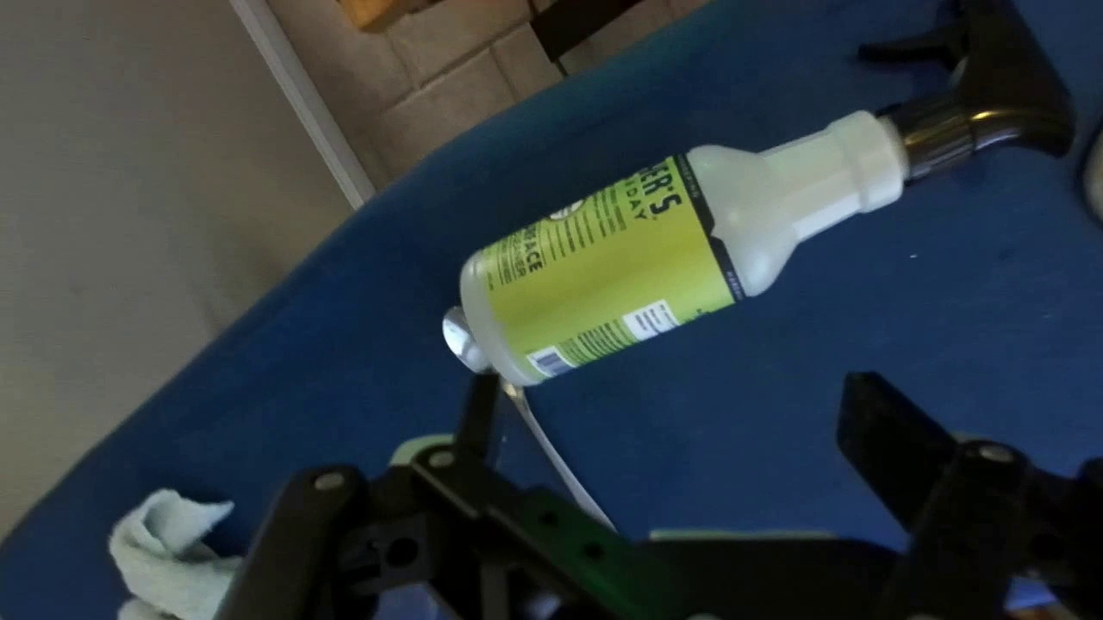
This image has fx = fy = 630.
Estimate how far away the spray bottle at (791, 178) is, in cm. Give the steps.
True span ≈ 28.0 cm
Opposite edges: (445, 337), (1048, 61)
Span in the image = sqrt((1048 - 445)^2 + (337 - 61)^2) = 663 px
Distance from the camera = focal length * true span / span in the image = 630 * 28.0 / 663 = 26.6 cm
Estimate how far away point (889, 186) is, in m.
0.25
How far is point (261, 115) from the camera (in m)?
0.99
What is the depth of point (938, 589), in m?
0.07
